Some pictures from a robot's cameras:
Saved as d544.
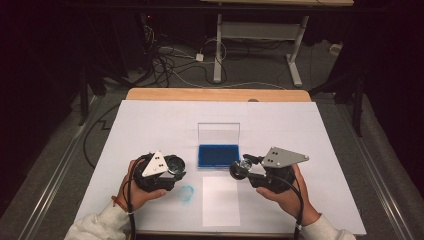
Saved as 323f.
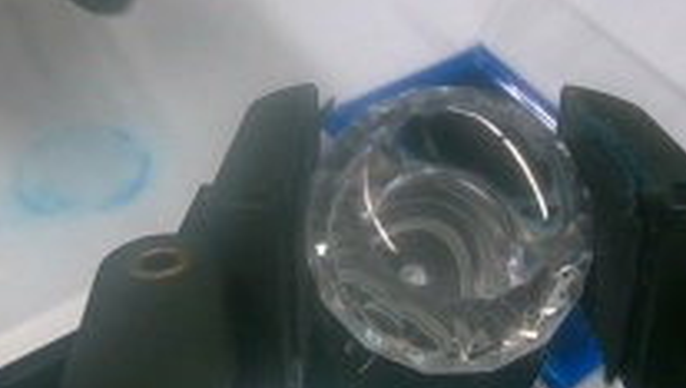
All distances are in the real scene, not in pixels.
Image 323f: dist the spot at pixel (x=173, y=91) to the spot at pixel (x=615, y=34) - 179mm
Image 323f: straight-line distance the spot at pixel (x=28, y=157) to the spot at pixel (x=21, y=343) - 79mm
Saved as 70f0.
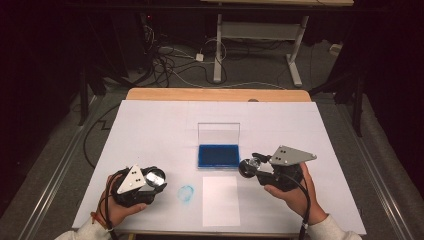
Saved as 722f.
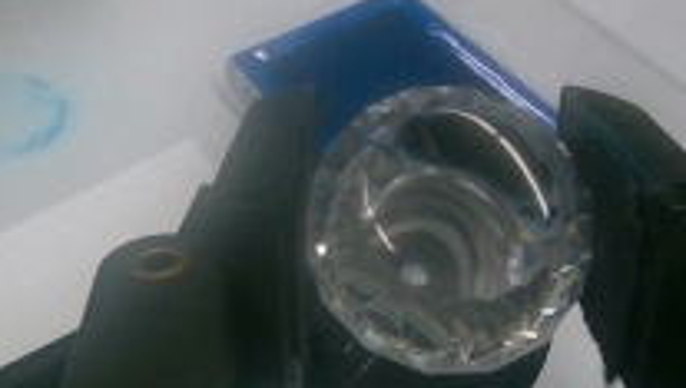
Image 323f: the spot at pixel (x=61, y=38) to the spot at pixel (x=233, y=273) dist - 280mm
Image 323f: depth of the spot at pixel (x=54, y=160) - 278mm
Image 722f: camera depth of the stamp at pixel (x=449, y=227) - 89mm
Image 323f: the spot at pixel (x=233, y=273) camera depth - 79mm
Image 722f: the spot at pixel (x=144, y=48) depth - 299mm
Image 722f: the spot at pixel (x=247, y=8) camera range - 318mm
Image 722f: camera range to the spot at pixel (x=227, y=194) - 80mm
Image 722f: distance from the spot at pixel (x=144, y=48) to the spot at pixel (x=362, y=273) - 240mm
